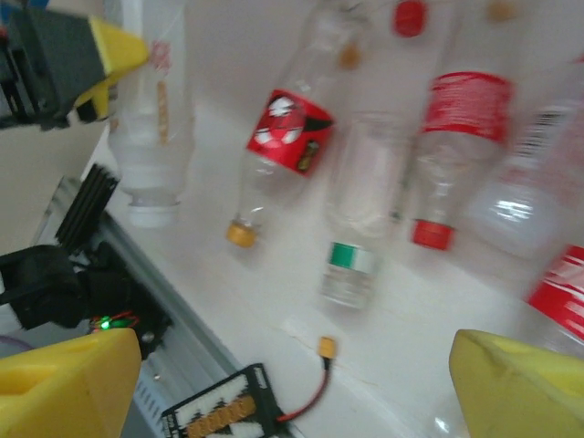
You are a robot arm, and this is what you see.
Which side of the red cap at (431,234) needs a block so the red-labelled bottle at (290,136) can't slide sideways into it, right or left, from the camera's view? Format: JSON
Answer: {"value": "left"}
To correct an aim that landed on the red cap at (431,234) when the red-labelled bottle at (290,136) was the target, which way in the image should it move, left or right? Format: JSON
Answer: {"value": "left"}
